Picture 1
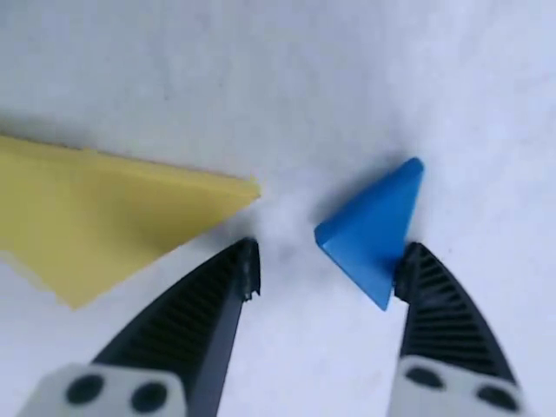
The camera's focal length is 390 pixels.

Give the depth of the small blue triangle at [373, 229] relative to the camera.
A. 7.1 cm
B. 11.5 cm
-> B
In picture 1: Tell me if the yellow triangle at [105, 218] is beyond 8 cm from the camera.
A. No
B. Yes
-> B
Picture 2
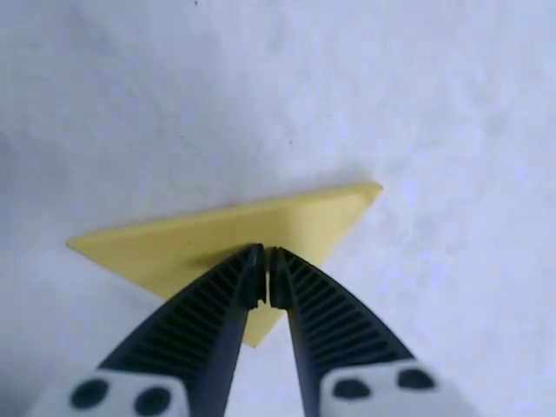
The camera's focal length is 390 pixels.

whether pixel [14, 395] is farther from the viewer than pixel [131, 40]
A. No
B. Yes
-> B
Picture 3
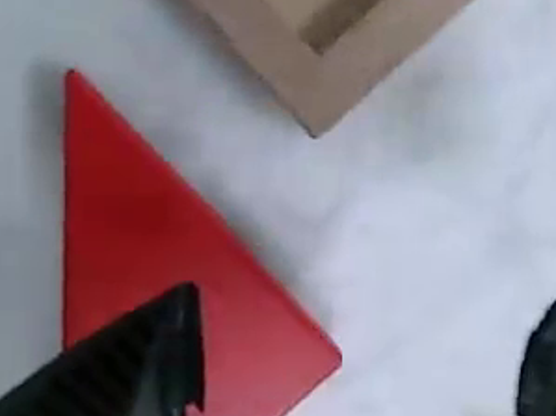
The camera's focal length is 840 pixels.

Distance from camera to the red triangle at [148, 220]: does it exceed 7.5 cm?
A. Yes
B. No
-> A
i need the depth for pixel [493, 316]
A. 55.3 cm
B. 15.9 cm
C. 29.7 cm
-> B
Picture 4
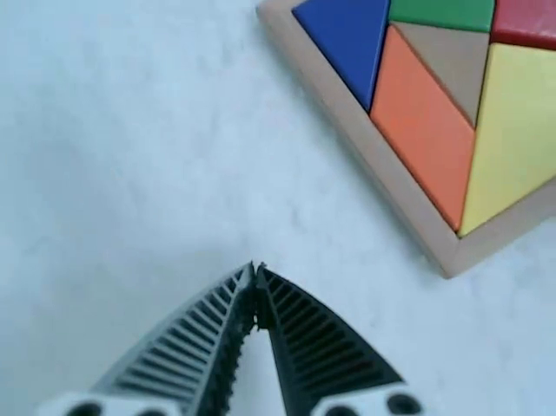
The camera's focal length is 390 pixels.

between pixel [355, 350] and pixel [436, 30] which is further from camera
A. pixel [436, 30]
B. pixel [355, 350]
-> A
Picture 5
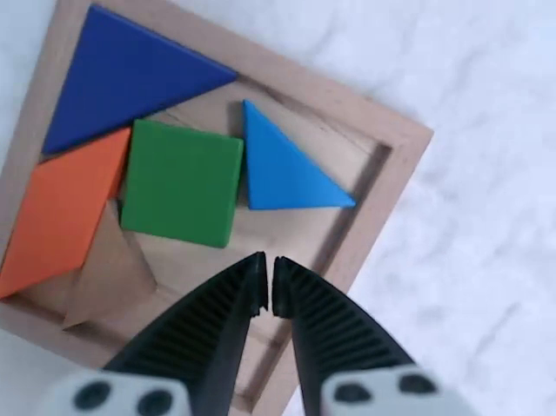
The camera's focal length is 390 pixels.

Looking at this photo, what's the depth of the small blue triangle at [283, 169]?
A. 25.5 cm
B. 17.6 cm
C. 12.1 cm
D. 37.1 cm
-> C
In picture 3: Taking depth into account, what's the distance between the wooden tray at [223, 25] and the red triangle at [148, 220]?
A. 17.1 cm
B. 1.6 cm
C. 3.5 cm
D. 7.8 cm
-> C
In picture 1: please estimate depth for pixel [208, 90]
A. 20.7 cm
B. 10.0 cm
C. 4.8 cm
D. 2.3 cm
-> B
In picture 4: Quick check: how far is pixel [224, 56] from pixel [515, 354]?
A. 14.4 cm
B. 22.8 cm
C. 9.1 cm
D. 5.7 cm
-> A
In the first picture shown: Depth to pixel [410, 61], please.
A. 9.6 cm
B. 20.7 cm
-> A
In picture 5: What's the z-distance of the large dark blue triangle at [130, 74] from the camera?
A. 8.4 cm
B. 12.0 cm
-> B
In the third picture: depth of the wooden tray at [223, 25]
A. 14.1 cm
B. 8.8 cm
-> A
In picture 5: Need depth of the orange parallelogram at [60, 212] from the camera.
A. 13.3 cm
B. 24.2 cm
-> A
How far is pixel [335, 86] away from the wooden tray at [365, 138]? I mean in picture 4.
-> 2.1 cm
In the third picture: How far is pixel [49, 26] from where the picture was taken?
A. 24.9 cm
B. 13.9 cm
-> B
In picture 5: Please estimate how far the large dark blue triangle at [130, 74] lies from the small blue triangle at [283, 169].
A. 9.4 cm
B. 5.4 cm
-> B
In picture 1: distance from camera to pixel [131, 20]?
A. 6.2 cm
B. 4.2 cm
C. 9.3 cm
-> C
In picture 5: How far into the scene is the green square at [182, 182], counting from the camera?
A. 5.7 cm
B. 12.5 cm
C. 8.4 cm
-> B
